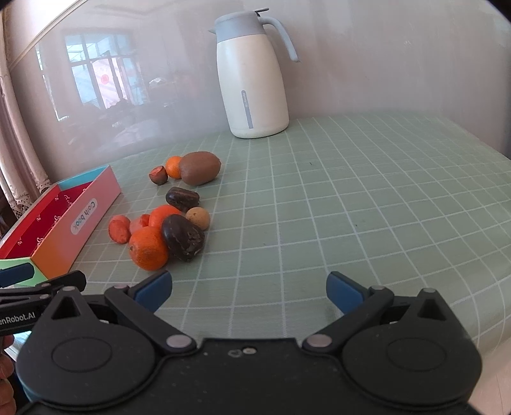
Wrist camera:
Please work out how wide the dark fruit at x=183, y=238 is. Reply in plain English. The dark fruit at x=183, y=238 measures 4.3 cm across.
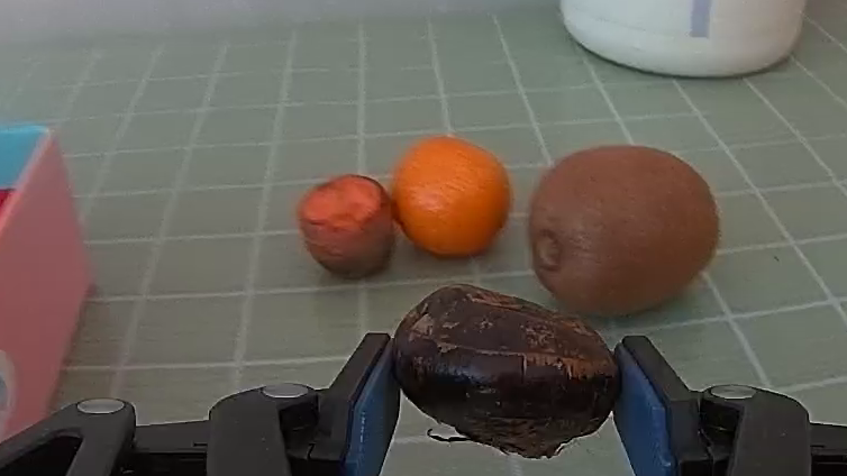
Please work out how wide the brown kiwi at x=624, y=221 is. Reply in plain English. The brown kiwi at x=624, y=221 measures 5.7 cm across.
